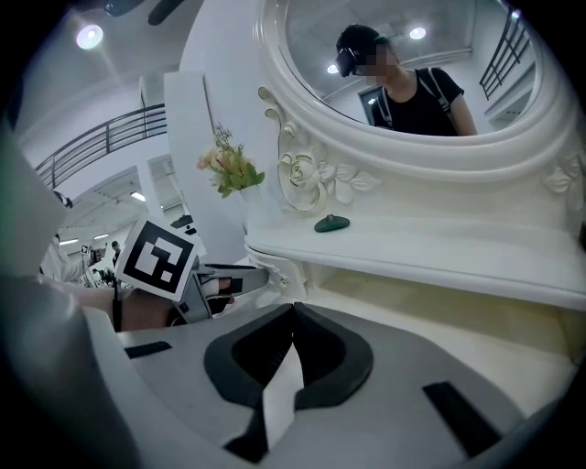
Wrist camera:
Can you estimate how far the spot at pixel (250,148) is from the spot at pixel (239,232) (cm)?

About 47.0cm

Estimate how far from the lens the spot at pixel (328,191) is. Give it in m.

About 0.241m

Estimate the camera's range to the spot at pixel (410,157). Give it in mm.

About 117mm

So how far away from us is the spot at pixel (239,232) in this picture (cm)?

About 75.9cm

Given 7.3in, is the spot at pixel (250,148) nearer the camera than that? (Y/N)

N

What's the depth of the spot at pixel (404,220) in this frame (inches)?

About 6.2in

